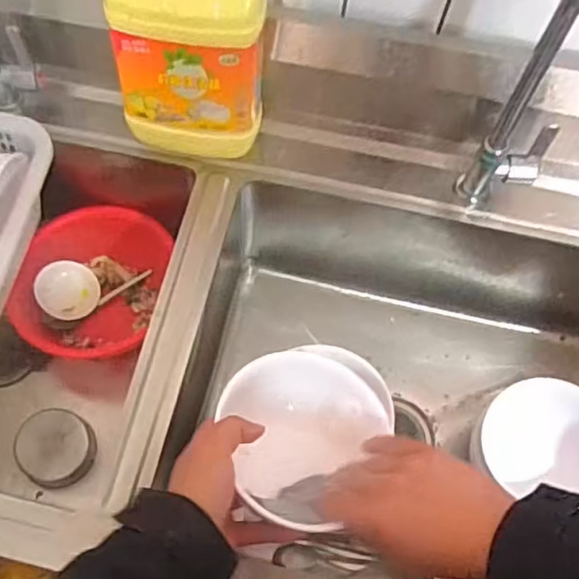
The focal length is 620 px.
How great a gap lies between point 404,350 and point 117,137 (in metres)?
0.462

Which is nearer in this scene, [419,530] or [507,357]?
[419,530]

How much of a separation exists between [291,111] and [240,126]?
0.117m

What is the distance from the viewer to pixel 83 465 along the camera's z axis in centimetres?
75.0

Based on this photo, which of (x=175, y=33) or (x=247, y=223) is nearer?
(x=175, y=33)

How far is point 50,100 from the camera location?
31.58 inches

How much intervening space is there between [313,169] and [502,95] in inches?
8.33

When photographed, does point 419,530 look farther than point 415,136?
No

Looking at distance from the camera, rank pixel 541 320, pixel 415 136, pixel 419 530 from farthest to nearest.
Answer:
pixel 541 320, pixel 415 136, pixel 419 530

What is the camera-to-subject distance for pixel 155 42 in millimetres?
632

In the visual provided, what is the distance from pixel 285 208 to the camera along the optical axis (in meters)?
0.805

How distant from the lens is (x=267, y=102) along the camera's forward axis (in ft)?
2.598

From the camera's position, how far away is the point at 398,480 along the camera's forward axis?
0.434 m

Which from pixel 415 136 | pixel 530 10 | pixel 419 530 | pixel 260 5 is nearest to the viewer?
pixel 419 530

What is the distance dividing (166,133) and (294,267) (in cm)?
26.8

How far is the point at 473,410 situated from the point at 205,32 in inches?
21.81

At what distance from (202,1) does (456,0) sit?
26.4cm

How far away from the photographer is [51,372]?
2.729 ft

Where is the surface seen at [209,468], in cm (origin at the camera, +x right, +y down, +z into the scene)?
(-5.8, 12.9, 42.4)

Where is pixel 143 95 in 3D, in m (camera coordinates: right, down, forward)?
(-0.157, -0.194, 0.689)

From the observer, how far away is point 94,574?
1.223 feet

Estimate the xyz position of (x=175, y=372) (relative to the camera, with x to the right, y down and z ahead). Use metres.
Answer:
(-0.119, 0.088, 0.627)

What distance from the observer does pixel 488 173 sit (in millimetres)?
734
